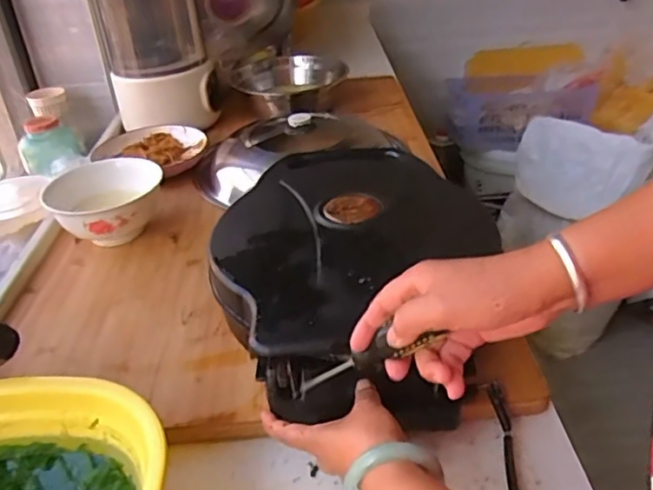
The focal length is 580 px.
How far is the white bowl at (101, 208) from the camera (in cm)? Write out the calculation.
Edges: (40, 199), (157, 199)
Real size ≈ 16.0 cm
Size in pixels = 157 - 40 = 117 px
Depth = focal length × real size / size in pixels = 580 × 16.0 / 117 = 79.3 cm
